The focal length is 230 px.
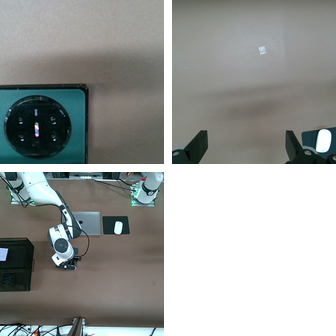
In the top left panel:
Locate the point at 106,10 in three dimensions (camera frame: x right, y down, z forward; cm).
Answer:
(1.6, -4.9, 16.1)

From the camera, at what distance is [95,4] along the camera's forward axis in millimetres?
160

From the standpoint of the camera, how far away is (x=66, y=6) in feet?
0.520

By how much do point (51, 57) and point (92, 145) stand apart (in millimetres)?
75

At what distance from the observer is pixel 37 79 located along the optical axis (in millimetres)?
165

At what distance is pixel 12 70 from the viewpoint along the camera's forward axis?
0.534 ft

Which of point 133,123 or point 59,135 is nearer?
point 59,135

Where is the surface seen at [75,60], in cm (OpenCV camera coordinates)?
(-0.5, -1.6, 16.5)

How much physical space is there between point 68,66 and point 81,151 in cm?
6.3

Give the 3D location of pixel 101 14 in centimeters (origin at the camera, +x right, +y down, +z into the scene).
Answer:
(1.3, -4.7, 16.1)

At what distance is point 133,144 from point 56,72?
0.269ft

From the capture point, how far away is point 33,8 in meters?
0.157

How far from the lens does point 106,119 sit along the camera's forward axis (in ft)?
0.572

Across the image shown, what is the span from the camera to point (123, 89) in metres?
0.171

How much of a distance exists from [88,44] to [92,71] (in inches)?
0.78

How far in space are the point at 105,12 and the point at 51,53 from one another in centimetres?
4.7

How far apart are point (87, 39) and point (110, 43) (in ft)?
0.055

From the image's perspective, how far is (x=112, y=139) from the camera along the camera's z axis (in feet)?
0.583

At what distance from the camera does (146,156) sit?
0.182 meters
